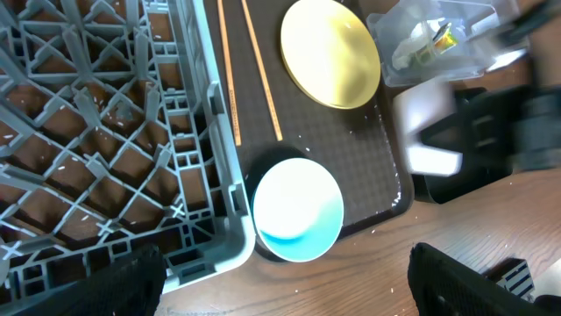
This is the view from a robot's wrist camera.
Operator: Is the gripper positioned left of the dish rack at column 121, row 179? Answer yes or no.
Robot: no
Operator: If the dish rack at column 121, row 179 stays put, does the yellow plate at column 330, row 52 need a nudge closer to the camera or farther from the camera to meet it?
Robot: closer
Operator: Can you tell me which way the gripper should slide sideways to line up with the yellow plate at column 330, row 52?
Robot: right
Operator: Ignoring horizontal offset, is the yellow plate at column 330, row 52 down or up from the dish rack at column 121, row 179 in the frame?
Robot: up
